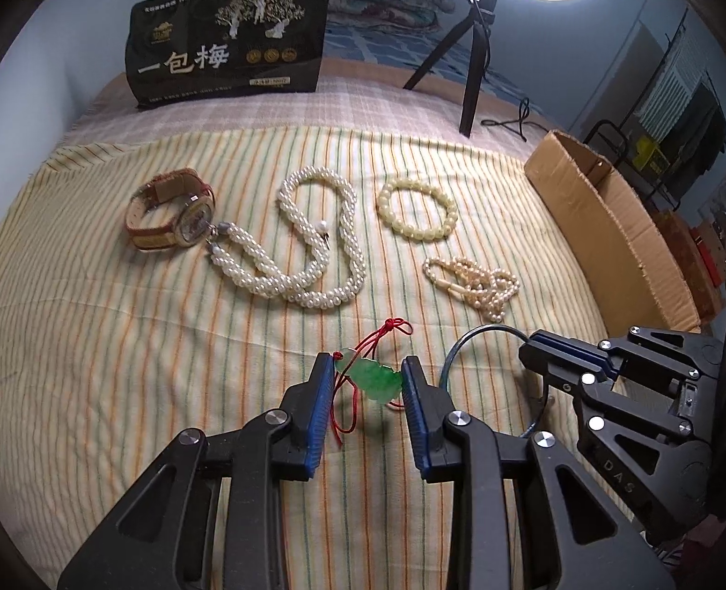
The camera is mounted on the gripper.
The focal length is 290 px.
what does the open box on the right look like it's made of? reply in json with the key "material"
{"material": "cardboard"}
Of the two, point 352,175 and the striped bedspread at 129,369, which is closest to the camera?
the striped bedspread at 129,369
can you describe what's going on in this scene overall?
a gripper with blue-lined jaws is holding a green pendant on a red cord over a striped cloth, and another gripper is at the right by a dark hoop. a watch and several pieces of beaded jewelry are laid out on the cloth. a black package, tripod legs and an open box sit around the edges.
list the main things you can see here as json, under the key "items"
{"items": ["watch", "twisted pearl-like necklace", "pale beaded bracelet", "small bunched string of beads", "green pendant on a red cord", "dark ring-shaped bangle or hoop", "box", "black package with chinese writing", "black tripod legs", "striped cloth", "black grippers"]}
